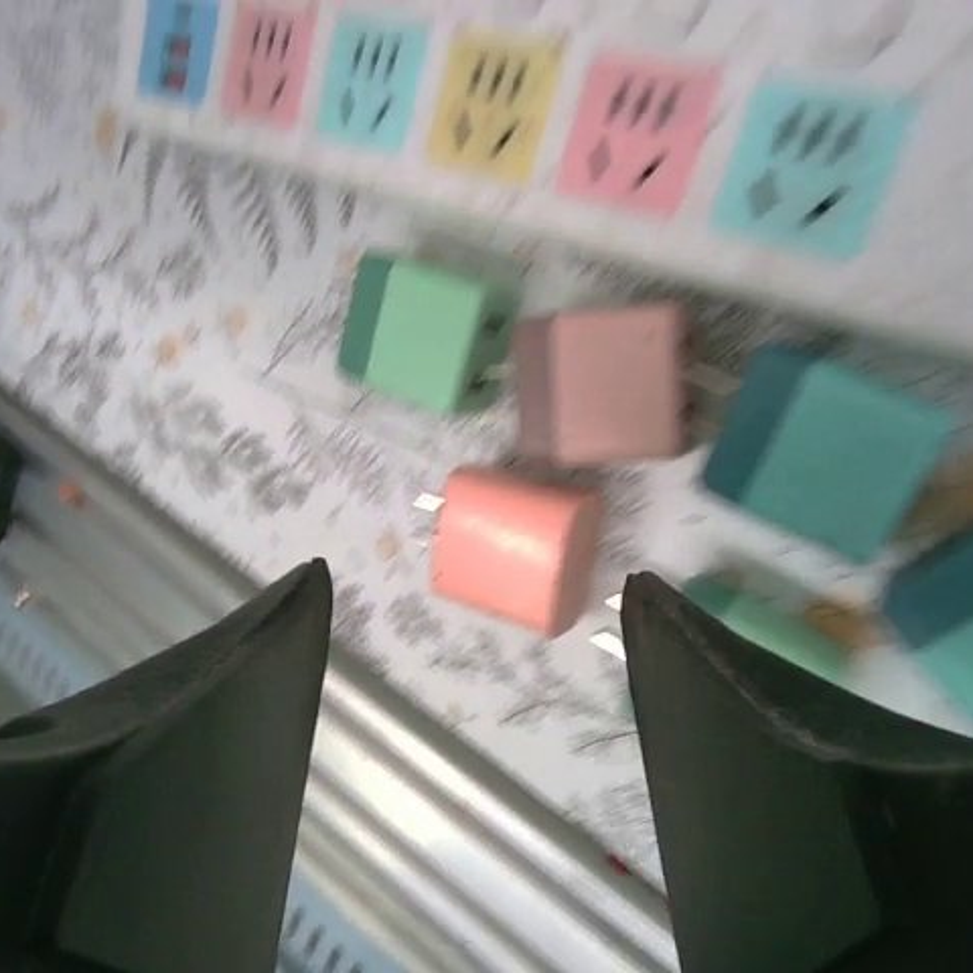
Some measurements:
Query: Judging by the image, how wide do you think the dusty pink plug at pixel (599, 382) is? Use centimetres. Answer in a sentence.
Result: The span of the dusty pink plug at pixel (599, 382) from edge to edge is 4.5 centimetres.
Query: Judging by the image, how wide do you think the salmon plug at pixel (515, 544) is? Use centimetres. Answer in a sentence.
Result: The span of the salmon plug at pixel (515, 544) from edge to edge is 4.8 centimetres.
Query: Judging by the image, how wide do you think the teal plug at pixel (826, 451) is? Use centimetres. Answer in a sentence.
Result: The span of the teal plug at pixel (826, 451) from edge to edge is 4.5 centimetres.
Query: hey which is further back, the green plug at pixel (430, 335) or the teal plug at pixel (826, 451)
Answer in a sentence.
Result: Between the green plug at pixel (430, 335) and the teal plug at pixel (826, 451), the more distant from the lens is the green plug.
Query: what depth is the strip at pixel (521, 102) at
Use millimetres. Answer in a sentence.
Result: The strip at pixel (521, 102) lies at roughly 206 millimetres from the camera.
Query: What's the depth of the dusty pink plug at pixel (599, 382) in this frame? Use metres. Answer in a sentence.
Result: The dusty pink plug at pixel (599, 382) has a depth from the camera of 0.207 metres.
